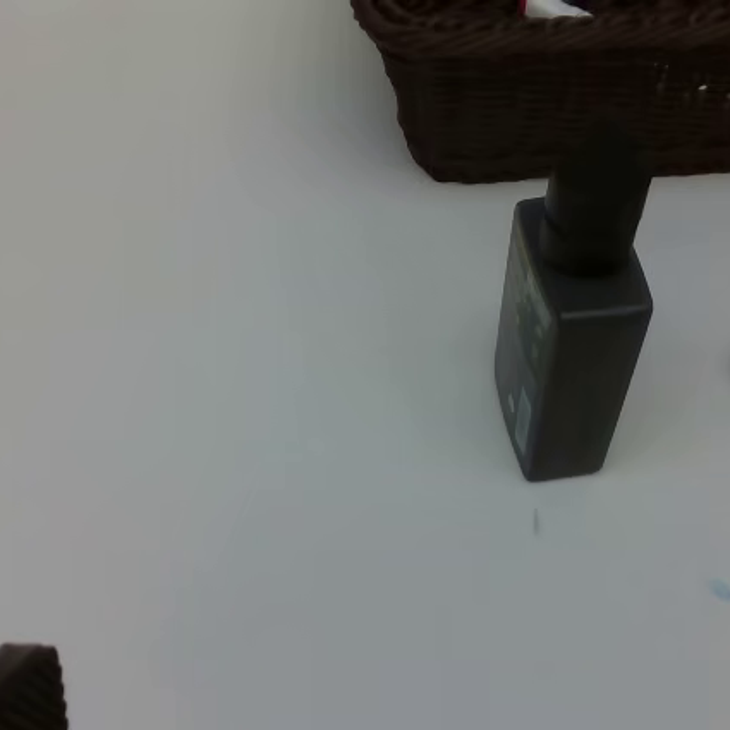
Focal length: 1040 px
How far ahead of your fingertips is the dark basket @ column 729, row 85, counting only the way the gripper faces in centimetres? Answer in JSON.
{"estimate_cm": 38.4}
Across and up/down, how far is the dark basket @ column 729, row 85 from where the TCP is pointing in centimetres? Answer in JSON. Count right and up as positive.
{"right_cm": 14.9, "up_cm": 3.0}
